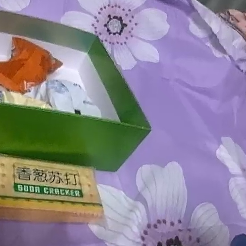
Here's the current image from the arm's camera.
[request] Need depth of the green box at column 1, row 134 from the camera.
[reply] It's 205 mm away.
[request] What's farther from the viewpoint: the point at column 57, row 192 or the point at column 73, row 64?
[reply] The point at column 73, row 64 is the farther one.
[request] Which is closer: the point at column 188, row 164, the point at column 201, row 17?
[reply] Pretty sure it's the point at column 188, row 164.
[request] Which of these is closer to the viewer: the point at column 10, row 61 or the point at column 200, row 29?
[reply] I'd say the point at column 10, row 61.
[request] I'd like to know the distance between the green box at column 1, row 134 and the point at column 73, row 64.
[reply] Around 231 mm.
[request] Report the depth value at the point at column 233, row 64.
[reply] It's about 680 mm away.
